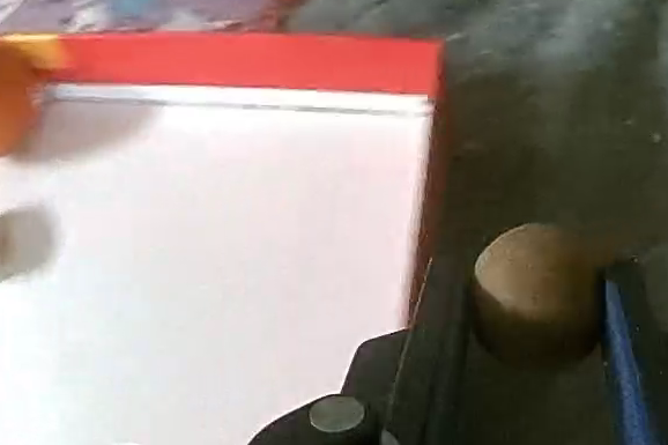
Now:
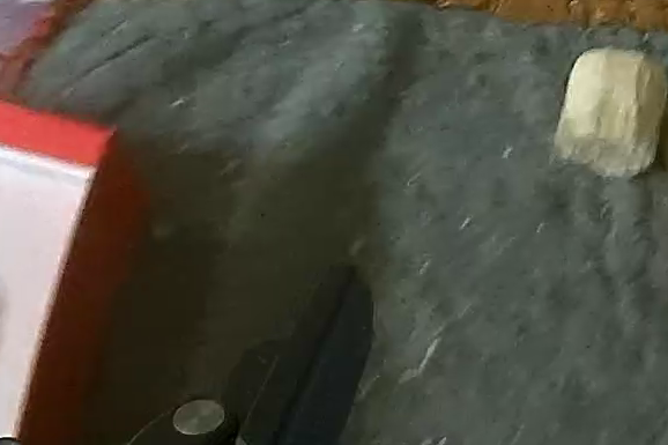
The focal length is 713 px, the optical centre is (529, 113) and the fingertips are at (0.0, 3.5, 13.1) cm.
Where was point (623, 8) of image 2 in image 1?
out of view
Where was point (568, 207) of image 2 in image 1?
out of view
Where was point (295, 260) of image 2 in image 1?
[606, 155]
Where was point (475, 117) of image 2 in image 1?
out of view
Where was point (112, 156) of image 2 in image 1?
[440, 72]
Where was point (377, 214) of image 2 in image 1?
[666, 111]
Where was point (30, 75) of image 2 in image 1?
[291, 30]
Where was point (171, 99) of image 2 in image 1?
[447, 36]
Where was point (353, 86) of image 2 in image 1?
[623, 6]
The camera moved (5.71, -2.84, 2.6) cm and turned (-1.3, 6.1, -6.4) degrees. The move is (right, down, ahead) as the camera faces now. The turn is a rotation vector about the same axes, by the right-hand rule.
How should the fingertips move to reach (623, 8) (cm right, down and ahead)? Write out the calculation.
Match in image 1: out of view, so can't triangulate
Depth ~ 22.4 cm
Right of the camera = (x - centre x) * depth / focal length = (623 - 529) * 22.4 / 713 = 3.0 cm
Down from the camera = (y - centre y) * depth / focal length = (8 - 113) * 22.4 / 713 = -3.3 cm
Offset = (right, down, depth) - fingertips = (3.0, -3.3, 22.4) - (0.0, 3.5, 13.1) = (3.0, -6.8, 9.3) cm
Between the fingers? no
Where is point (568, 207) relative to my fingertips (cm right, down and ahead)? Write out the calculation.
Match in image 1: out of view, so can't triangulate
Depth ~ 18.9 cm
Right of the camera = (x - centre x) * depth / focal length = (568 - 529) * 18.9 / 713 = 1.0 cm
Down from the camera = (y - centre y) * depth / focal length = (207 - 113) * 18.9 / 713 = 2.5 cm
Offset = (right, down, depth) - fingertips = (1.0, 2.5, 18.9) - (0.0, 3.5, 13.1) = (1.0, -1.0, 5.8) cm
Between the fingers? no
